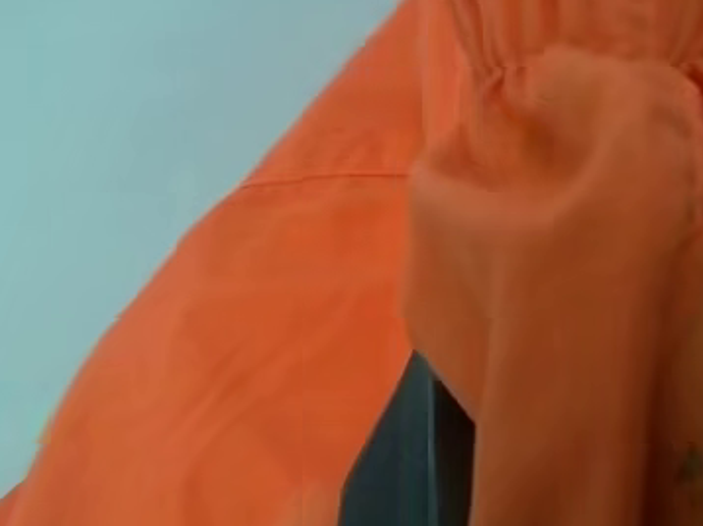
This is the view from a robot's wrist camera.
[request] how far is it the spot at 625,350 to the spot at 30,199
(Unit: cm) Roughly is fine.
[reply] Roughly 25 cm.
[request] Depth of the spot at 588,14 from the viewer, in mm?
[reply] Roughly 70 mm.
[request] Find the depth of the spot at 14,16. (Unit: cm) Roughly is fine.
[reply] Roughly 33 cm.
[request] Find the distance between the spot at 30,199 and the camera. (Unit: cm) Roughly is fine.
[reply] Roughly 27 cm.
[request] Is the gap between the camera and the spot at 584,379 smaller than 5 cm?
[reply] No.
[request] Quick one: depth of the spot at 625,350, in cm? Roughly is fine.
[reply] Roughly 6 cm.
